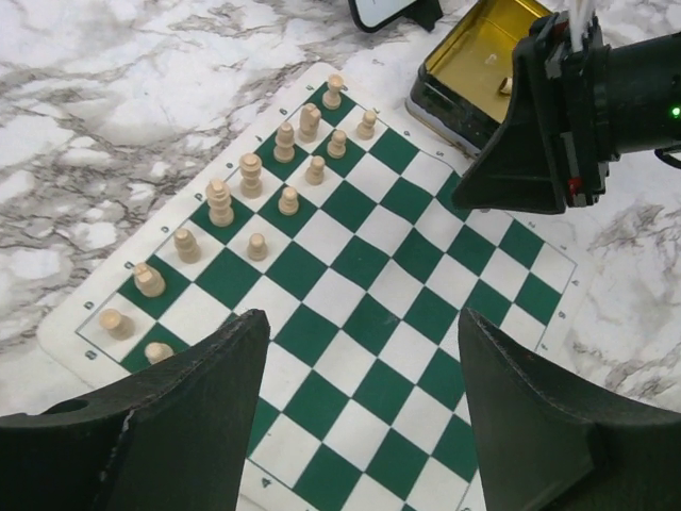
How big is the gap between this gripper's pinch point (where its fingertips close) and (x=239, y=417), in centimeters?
4.8

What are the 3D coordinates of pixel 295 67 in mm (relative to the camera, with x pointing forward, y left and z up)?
(443, 42, 177)

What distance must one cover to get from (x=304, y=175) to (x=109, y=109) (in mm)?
167

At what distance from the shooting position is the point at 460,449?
34.3 centimetres

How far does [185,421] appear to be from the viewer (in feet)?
0.290

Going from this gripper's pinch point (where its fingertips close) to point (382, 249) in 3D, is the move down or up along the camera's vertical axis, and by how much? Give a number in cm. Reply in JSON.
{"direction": "up", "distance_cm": 2.5}

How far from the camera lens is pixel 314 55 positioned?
45.1 centimetres

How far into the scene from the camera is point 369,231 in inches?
15.50

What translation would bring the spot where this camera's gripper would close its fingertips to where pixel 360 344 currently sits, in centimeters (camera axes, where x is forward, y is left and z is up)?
(21.0, -0.9, -4.9)

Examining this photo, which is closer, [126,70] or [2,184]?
[2,184]

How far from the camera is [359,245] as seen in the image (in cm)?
38.8

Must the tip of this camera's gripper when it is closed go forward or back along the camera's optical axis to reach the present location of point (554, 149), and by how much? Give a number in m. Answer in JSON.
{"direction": "forward", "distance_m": 0.095}

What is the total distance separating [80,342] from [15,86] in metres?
0.218

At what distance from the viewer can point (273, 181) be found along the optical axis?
39.6cm

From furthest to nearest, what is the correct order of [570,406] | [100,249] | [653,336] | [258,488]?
[653,336] → [100,249] → [258,488] → [570,406]

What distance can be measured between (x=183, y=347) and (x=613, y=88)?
0.313 meters

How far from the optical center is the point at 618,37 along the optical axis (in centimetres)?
54.1

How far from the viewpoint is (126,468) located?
0.069 meters

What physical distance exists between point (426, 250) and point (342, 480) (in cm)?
19.3

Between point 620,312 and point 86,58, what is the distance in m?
0.526

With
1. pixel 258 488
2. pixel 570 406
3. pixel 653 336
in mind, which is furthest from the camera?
pixel 653 336

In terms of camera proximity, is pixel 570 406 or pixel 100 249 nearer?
pixel 570 406

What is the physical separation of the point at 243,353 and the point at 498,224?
0.346 m

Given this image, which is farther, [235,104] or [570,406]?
[235,104]

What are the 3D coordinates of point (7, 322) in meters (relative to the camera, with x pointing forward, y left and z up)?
(0.330, 0.223, -0.045)

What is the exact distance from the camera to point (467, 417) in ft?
1.152

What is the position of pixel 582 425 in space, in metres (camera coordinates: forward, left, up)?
(0.056, -0.031, -0.022)
